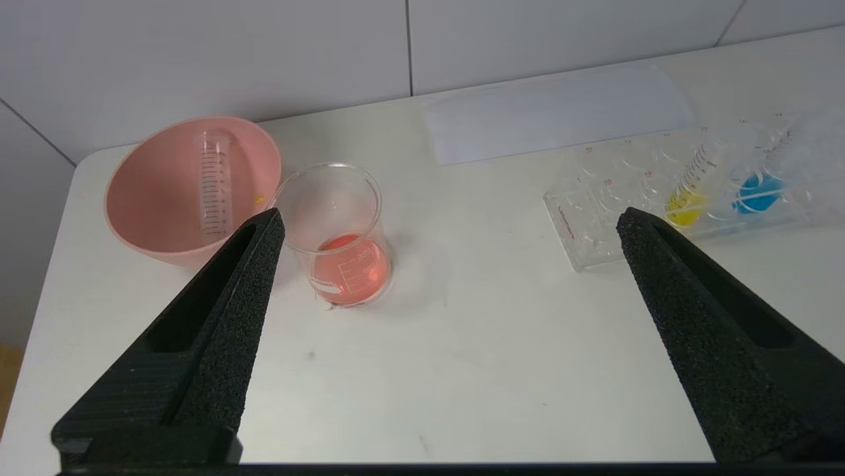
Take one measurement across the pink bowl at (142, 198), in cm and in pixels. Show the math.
Actual size ≈ 14.9 cm
Edge pixels: (126, 243), (258, 126)
Size in pixels = √((258 - 126)² + (243 - 126)²) = 176 px
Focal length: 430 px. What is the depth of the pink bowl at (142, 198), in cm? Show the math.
Distance from the camera = focal length · actual size / size in pixels = 430 · 14.9 / 176 = 36.4 cm
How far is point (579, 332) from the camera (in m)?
0.363
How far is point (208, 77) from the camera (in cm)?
43.8
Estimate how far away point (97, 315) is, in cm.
38.4
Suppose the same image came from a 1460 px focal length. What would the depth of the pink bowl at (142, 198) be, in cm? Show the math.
Distance from the camera = focal length · actual size / size in pixels = 1460 · 14.9 / 176 = 123.6 cm
